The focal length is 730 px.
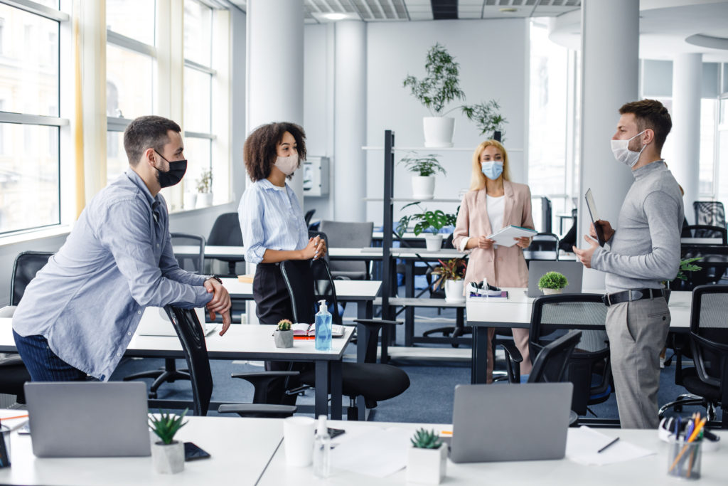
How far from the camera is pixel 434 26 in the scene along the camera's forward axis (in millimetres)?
10711

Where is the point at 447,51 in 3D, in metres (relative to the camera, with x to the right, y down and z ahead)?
(1.22, -2.79, 10.59)

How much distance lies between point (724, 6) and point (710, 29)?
159 cm

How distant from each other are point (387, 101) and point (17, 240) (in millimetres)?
6936

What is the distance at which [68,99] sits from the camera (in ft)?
18.4

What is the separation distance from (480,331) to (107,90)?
4611 mm

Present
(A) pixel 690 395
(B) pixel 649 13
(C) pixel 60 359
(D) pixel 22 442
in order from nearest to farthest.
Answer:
(D) pixel 22 442 < (C) pixel 60 359 < (A) pixel 690 395 < (B) pixel 649 13

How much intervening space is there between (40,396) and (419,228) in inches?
160

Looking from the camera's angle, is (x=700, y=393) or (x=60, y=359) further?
(x=700, y=393)

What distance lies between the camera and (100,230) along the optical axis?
2.33m

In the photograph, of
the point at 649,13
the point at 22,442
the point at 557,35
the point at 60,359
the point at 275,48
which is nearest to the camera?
the point at 22,442

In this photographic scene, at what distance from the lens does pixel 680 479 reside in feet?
5.92

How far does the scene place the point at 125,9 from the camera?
6.96 metres

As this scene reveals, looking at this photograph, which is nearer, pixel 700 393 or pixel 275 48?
pixel 700 393

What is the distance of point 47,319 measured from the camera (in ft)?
7.78

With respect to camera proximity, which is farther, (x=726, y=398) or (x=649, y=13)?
(x=649, y=13)

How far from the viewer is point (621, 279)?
2.92 m

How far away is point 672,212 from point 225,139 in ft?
24.1

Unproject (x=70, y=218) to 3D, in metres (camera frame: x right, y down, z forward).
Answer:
(-2.28, -0.19, 5.66)

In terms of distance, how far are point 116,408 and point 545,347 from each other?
117 cm

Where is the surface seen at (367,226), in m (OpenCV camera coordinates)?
(0.04, -0.16, 7.11)

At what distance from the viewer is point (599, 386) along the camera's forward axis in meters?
3.52

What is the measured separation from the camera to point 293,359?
3.04 meters
